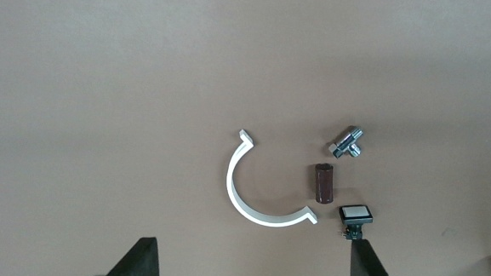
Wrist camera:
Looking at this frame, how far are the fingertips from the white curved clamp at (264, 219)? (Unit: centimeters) 40.4
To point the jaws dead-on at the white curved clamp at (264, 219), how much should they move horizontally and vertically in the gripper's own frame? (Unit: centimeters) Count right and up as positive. [-0.9, -11.8]
